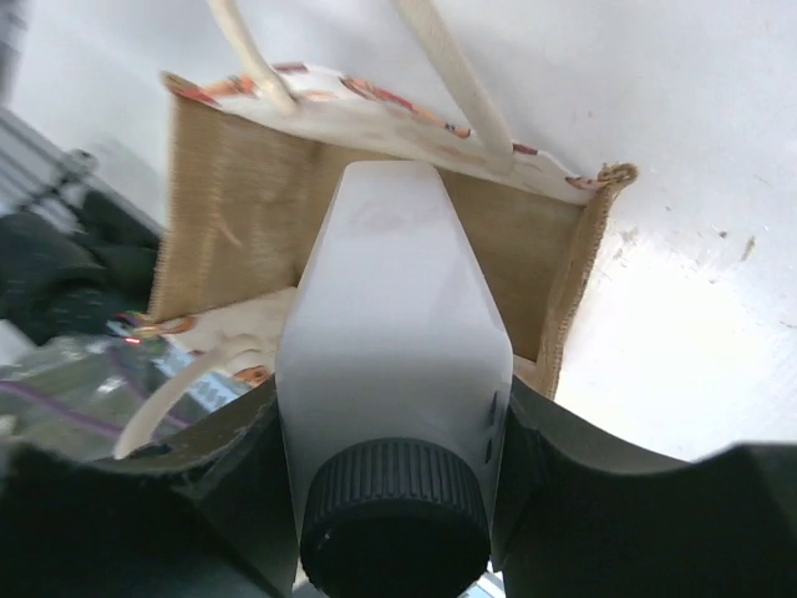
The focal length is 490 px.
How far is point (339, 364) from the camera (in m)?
0.093
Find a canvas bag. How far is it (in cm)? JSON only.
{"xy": [267, 137], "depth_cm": 29.2}
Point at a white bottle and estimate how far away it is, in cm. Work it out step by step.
Location: (394, 358)
Opposite edges: (277, 375), (510, 381)
Size in the image = sqrt((510 - 277)^2 + (381 - 375)^2) = 233 px
Physical size ≈ 4.7 cm
Depth = focal length * physical size / size in the image = 490 * 4.7 / 233 = 9.9 cm
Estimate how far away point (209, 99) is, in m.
0.233
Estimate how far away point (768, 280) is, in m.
0.289
